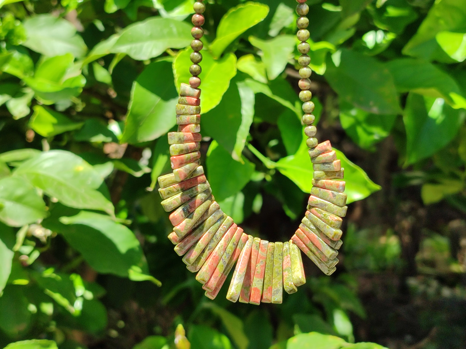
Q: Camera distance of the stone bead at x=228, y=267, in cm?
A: Roughly 32.9cm from the viewpoint.
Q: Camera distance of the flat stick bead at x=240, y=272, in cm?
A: Roughly 32.5cm from the viewpoint.
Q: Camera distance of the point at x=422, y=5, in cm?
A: Roughly 37.9cm from the viewpoint.
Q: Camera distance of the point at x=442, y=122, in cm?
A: Roughly 38.1cm from the viewpoint.
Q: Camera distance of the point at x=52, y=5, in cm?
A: Roughly 46.5cm from the viewpoint.
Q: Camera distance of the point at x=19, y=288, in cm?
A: Roughly 38.1cm from the viewpoint.
